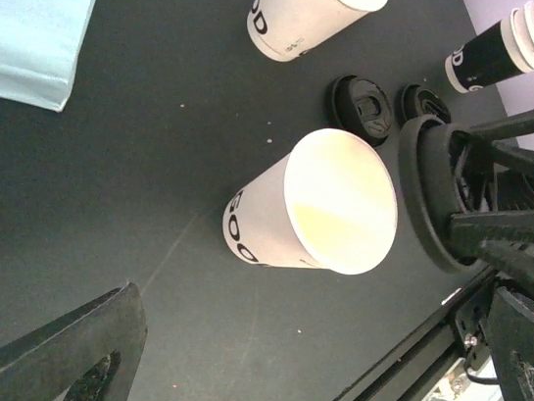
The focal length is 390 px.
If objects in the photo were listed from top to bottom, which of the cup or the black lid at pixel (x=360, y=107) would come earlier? the black lid
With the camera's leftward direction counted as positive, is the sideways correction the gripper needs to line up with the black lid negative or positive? negative
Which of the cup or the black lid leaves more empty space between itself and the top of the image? the cup
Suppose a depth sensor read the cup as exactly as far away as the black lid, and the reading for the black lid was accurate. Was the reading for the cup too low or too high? too high
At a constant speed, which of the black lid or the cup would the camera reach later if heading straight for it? the black lid
